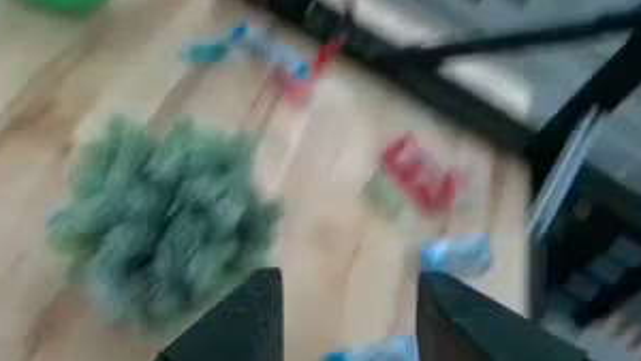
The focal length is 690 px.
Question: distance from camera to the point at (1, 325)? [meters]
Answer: 0.434 m

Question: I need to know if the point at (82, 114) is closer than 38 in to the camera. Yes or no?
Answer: Yes

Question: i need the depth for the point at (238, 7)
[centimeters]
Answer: 79.5 cm

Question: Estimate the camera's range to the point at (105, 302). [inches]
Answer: 15.3 in

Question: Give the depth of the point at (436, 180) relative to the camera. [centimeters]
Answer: 74.5 cm

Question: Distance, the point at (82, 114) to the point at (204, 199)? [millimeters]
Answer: 233 mm

